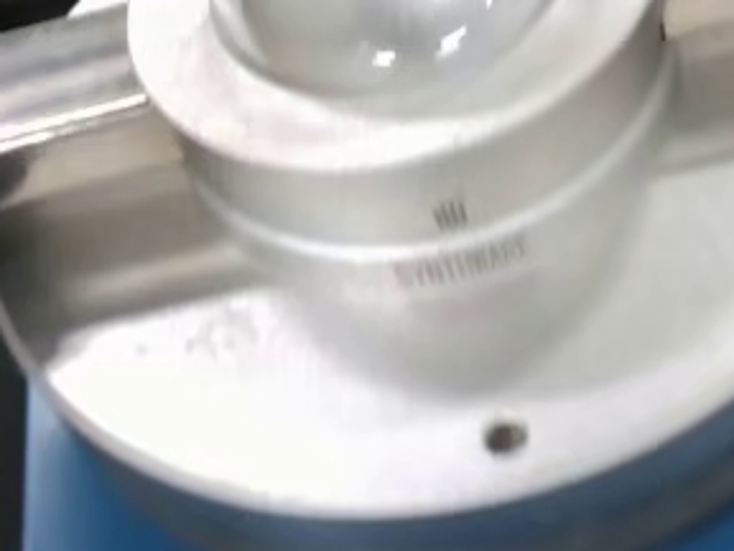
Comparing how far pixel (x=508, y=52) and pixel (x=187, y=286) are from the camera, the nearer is pixel (x=508, y=52).
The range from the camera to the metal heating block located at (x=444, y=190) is 21.4 centimetres.
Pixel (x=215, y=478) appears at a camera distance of 22.6 centimetres.
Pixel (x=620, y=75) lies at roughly 21.3 centimetres from the camera.
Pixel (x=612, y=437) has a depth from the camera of 21.5 centimetres.
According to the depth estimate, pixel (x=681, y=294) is 22.4 centimetres from the camera.
